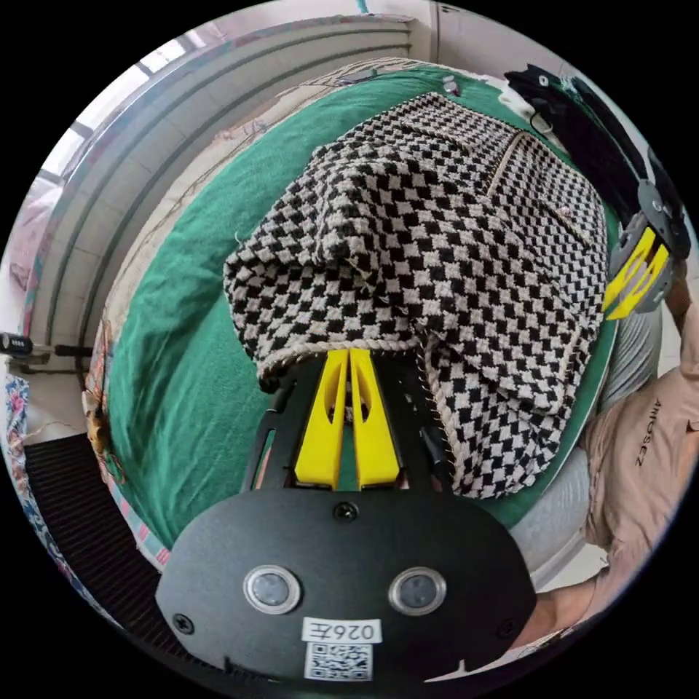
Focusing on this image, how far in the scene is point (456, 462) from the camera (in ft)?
0.471

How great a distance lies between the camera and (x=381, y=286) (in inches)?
6.50

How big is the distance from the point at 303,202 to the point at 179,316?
219 millimetres

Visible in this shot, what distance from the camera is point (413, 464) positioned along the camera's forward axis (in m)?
0.065

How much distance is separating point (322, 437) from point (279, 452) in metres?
0.017

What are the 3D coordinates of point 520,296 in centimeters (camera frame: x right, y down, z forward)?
(16.2, -5.8, 15.3)

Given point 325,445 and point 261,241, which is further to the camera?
point 261,241

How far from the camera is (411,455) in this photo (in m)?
0.068

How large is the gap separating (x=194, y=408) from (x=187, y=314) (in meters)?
0.124

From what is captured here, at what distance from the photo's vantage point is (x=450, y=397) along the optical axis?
165 mm

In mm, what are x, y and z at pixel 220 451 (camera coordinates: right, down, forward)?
(-162, 116, 205)

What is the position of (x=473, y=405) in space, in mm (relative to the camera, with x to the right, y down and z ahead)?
(107, 42, 160)

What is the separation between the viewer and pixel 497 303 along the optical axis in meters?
0.156

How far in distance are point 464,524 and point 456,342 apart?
144mm

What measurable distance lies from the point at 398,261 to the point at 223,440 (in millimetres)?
268

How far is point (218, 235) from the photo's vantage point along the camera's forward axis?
20.9 centimetres

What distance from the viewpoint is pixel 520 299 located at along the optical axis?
0.153 meters

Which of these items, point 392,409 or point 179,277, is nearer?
point 392,409

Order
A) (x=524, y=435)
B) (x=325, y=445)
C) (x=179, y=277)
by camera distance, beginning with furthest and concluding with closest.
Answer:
(x=179, y=277) → (x=524, y=435) → (x=325, y=445)

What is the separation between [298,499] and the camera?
4.8 centimetres

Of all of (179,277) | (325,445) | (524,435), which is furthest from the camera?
(179,277)

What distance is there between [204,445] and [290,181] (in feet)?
1.161

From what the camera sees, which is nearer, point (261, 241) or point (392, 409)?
point (392, 409)
